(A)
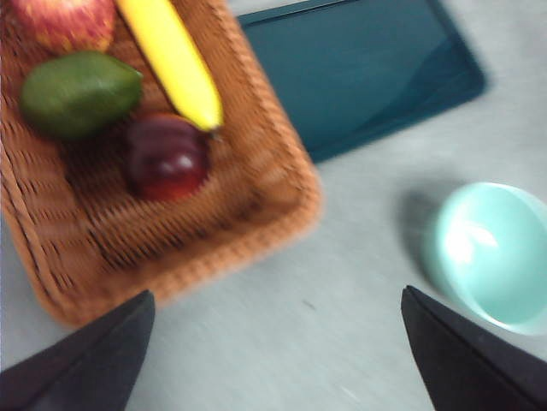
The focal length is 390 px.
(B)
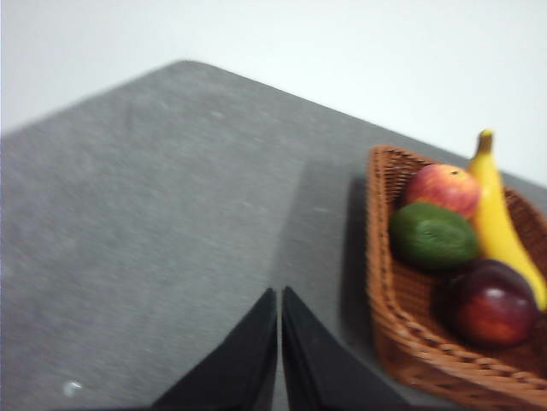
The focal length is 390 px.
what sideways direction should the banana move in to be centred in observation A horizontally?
right
